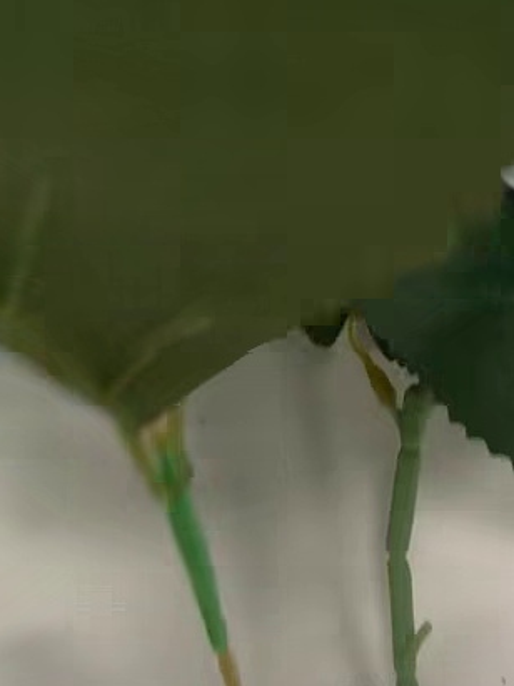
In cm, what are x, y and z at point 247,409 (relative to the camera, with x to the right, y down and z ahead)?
(-0.2, 1.6, 15.4)

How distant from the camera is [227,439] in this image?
0.153m

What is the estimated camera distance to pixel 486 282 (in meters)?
0.126

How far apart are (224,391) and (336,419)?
0.030 m

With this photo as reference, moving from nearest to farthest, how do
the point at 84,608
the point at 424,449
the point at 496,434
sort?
the point at 496,434, the point at 84,608, the point at 424,449

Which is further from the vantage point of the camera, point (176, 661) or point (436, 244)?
point (176, 661)

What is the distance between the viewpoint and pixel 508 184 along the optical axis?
0.423 feet

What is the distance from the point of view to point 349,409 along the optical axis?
0.535 ft

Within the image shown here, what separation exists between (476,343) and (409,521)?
6.7 cm

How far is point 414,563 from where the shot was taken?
173mm

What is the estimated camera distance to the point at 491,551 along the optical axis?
0.597 feet

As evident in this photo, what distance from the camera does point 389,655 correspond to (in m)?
0.173

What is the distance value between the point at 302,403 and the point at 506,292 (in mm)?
55

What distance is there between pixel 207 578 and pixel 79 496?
37 mm

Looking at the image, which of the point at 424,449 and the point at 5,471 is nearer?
the point at 5,471

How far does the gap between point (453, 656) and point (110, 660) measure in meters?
0.095

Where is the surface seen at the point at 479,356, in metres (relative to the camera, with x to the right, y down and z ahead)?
(0.042, 0.003, 0.123)

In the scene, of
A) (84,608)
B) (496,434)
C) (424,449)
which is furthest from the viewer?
(424,449)

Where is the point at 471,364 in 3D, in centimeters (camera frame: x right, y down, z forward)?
(4.0, 0.4, 12.3)

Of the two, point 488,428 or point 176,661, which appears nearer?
point 488,428

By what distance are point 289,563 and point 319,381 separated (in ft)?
0.151

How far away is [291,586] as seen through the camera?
0.531 feet

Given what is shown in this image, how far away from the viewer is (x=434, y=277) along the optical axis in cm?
12.5
